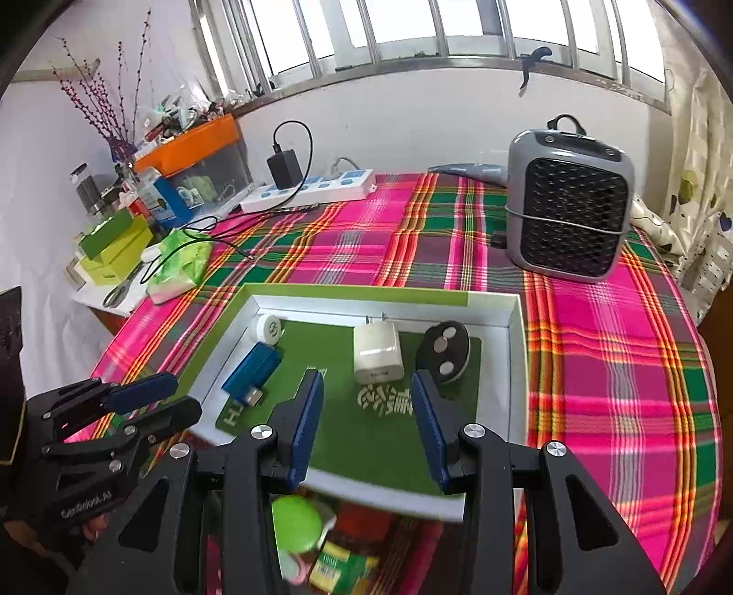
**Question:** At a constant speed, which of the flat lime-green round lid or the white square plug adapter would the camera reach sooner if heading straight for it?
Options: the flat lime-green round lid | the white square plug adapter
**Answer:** the flat lime-green round lid

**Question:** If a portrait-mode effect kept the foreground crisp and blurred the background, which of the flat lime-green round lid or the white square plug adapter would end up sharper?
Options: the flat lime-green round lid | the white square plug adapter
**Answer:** the flat lime-green round lid

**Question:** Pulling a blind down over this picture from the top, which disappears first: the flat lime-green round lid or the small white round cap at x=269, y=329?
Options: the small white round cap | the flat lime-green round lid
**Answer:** the small white round cap

